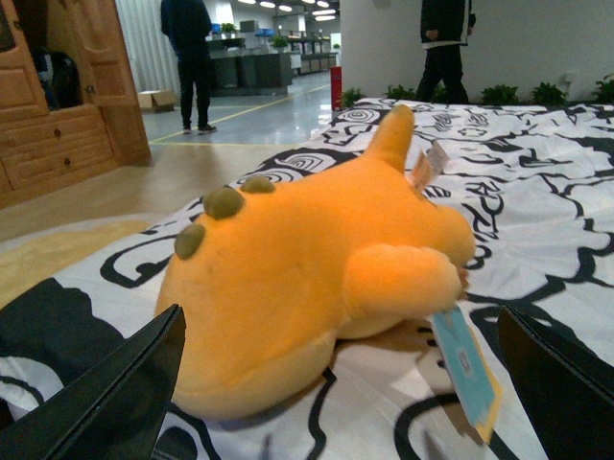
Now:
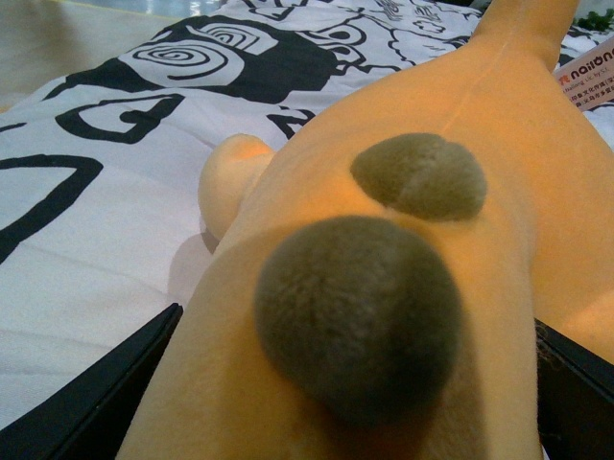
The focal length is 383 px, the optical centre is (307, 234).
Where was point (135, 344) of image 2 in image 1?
on the gripper
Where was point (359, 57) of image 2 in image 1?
hidden
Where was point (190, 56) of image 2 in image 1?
[270, 178]
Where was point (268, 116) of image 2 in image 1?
hidden
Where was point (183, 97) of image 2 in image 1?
hidden
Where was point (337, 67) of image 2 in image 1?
hidden
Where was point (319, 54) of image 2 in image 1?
hidden
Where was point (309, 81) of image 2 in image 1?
hidden
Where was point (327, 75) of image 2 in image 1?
hidden
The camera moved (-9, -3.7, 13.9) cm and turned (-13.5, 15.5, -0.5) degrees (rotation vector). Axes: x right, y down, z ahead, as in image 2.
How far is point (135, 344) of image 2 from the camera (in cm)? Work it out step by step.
Same point in image 1: it moves with the camera, so can't triangulate
Depth ≈ 8.2 cm
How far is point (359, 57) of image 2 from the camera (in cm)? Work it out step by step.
Same point in image 1: hidden, so can't triangulate
Depth ≈ 53.3 cm
